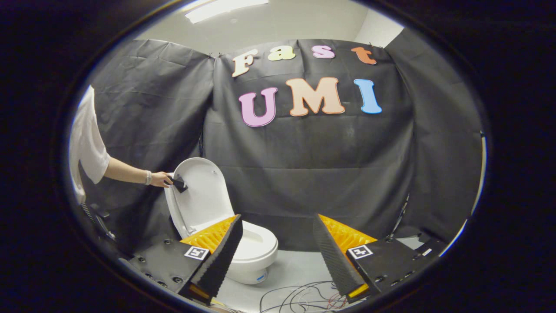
How much more remote from the camera is pixel (299,166) than the toilet lid seen at (200,191), in m? Round it.
0.22 meters.
For pixel (333,178) and pixel (221,124), whose distance to the camera is larger?
Pixel (221,124).
How far off is pixel (312,189) from whoever took this picture, in m? Round it.
0.86 meters.
